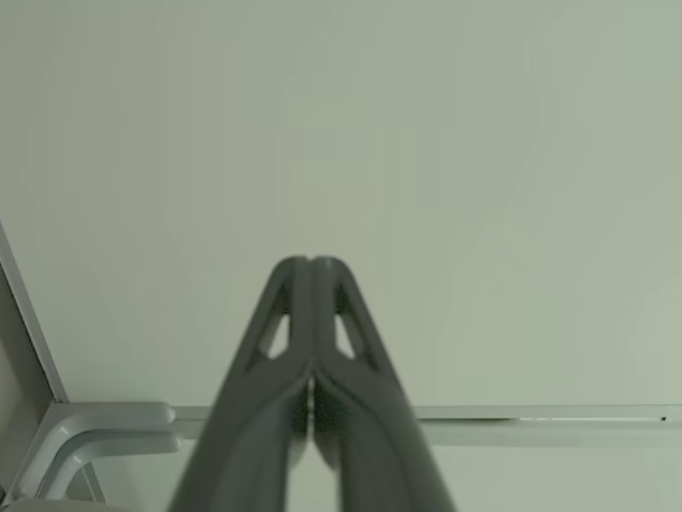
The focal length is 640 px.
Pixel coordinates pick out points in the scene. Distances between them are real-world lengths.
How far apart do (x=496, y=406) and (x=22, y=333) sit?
684 millimetres

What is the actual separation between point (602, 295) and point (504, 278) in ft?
0.390

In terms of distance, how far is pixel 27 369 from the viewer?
0.926m

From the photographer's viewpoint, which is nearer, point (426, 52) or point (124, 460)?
point (426, 52)

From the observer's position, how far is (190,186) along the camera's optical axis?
28.78 inches

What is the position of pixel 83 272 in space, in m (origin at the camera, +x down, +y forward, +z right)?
(0.020, 0.781, -0.327)

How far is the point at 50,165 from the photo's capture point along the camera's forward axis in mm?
714

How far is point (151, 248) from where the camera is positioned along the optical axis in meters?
0.769

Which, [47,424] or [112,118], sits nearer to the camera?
[112,118]

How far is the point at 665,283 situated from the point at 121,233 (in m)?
0.654

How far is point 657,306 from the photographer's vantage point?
781 millimetres

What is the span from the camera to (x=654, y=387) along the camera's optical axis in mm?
844

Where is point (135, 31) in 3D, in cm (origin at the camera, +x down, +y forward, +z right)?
(-23.4, 65.0, -21.3)

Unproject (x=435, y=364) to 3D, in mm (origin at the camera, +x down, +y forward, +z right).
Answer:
(144, 843, 126)

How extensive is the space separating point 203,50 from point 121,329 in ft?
1.262

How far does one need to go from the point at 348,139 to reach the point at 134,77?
0.241m

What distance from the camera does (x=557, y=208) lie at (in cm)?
72.8

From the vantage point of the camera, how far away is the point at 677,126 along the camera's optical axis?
26.57 inches

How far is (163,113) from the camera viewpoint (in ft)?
2.267

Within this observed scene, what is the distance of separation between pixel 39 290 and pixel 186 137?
0.296 m

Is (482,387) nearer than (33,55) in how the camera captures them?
No
